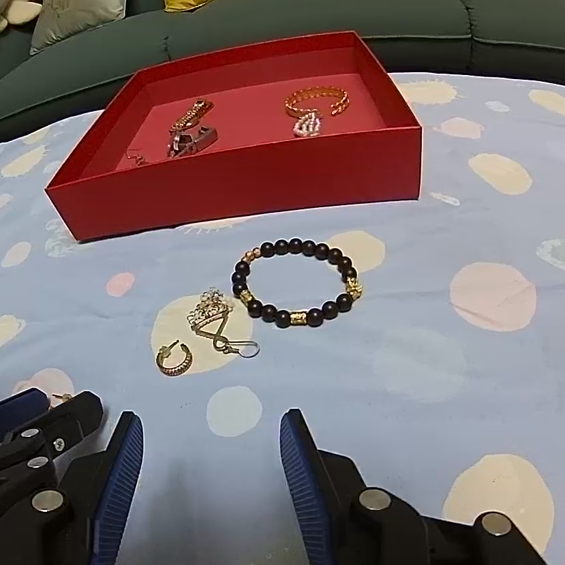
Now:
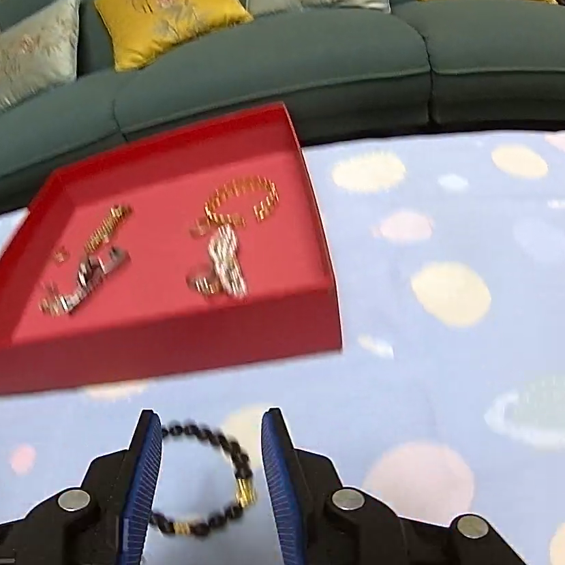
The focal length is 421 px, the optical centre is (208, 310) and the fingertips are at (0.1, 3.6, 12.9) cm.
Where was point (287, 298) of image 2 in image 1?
[383, 134]
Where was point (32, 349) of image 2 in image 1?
[134, 184]
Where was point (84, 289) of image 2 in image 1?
[177, 153]
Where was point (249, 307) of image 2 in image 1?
[350, 139]
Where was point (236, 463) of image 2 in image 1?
[342, 267]
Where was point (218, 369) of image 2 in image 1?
[314, 205]
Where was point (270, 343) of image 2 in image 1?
[364, 180]
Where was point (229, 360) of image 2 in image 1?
[326, 196]
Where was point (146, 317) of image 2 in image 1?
[257, 146]
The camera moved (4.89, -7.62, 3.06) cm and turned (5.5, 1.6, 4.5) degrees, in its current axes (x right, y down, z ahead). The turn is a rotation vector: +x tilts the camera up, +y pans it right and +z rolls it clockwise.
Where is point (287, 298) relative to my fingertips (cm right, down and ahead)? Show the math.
In image 1: (383, 134)
Lens distortion: too large to triangulate
Depth ≈ 17.9 cm
Right of the camera = (x - centre x) × depth / focal length = (287 - 208) × 17.9 / 421 = 3.4 cm
Down from the camera = (y - centre y) × depth / focal length = (298 - 310) × 17.9 / 421 = -0.5 cm
From the fingertips = (right, down, depth) - fingertips = (3.4, -0.5, 17.9) - (0.1, 3.6, 12.9) = (3.3, -4.1, 5.0) cm
Would the fingertips close on that exact spot? no
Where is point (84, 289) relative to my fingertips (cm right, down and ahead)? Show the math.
In image 1: (177, 153)
Lens distortion: too large to triangulate
Depth ≈ 30.2 cm
Right of the camera ≈ -9.1 cm
Down from the camera ≈ -1.6 cm
From the fingertips = (right, down, depth) - fingertips = (-9.1, -1.6, 30.2) - (0.1, 3.6, 12.9) = (-9.2, -5.2, 17.3) cm
Would the fingertips close on that exact spot? no
